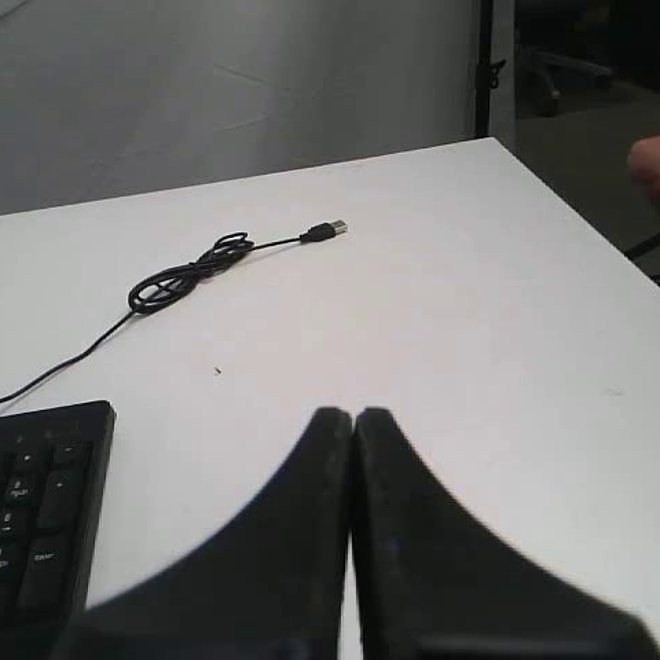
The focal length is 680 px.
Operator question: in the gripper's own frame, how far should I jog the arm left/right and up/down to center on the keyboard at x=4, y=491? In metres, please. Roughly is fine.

Left 0.16m / down 0.13m

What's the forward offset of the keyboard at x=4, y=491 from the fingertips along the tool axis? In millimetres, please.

178mm

